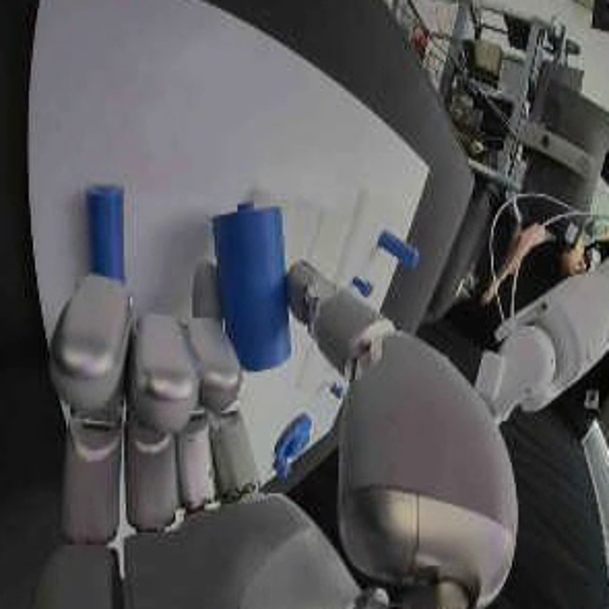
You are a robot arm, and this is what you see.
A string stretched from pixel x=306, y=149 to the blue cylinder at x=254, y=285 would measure 89 mm.
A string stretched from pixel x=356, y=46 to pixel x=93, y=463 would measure 236 mm.
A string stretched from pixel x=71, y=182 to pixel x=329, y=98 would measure 155 mm.
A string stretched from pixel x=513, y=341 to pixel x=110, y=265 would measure 512 mm.
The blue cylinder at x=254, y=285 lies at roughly 127 mm from the camera.
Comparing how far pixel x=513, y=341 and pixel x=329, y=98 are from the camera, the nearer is pixel x=329, y=98.
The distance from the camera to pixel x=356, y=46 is 168 mm.
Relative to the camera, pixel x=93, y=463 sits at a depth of 60 mm.
